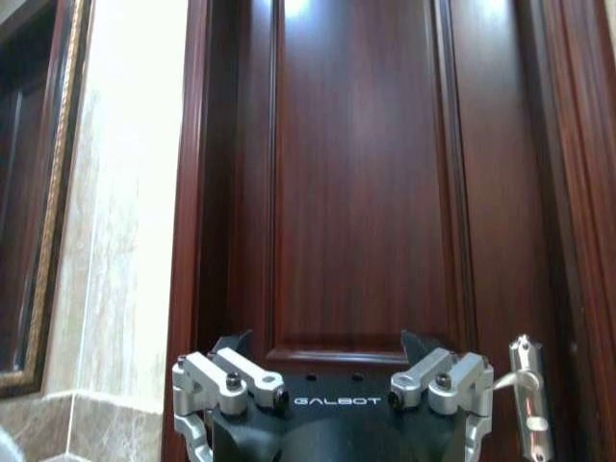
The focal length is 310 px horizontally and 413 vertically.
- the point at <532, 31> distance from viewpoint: 52.2 cm
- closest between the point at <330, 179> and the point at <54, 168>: The point at <330, 179>
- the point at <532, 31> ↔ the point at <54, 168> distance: 115.1 cm
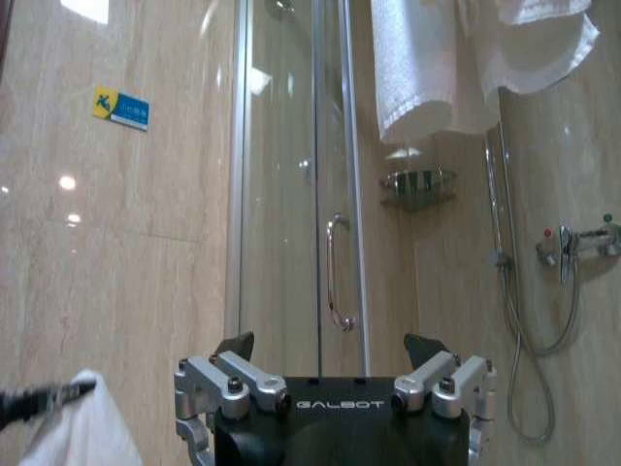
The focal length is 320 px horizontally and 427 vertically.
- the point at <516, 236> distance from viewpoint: 107.3 cm
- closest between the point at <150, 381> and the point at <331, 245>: The point at <331, 245>
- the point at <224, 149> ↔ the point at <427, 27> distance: 64.3 cm
